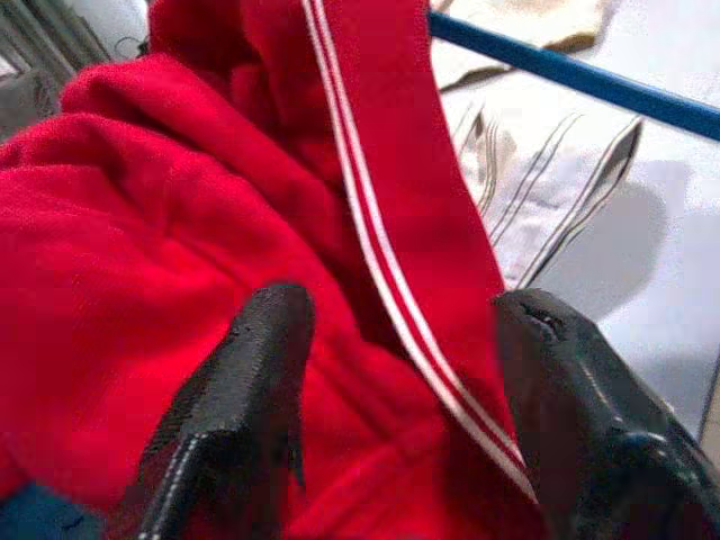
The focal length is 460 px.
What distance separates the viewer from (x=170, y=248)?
0.132 metres

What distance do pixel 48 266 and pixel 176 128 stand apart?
64mm

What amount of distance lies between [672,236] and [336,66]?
206mm

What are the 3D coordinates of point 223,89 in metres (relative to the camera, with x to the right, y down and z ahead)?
(-0.050, -0.067, 0.164)

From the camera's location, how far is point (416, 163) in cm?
12.7

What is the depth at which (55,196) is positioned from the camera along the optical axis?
13.0cm

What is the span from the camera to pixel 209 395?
6.5cm

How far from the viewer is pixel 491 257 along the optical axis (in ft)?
0.414

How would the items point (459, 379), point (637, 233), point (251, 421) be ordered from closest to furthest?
point (251, 421), point (459, 379), point (637, 233)

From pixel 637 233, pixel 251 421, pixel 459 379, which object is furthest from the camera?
pixel 637 233

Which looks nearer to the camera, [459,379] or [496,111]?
[459,379]

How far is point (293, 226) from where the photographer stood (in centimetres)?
14.4

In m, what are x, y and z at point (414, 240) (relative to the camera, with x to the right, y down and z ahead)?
(0.014, -0.009, 0.123)

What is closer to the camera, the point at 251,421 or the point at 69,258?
the point at 251,421

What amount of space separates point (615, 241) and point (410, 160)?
175 mm

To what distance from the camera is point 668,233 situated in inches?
9.39

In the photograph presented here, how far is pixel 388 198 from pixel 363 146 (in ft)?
0.053

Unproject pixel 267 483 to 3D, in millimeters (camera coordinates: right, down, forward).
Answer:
(-14, 31, 67)

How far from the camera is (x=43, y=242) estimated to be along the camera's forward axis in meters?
0.111

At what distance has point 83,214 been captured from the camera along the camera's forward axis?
0.127 meters

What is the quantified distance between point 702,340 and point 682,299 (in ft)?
0.076

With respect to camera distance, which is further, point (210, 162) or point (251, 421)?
point (210, 162)
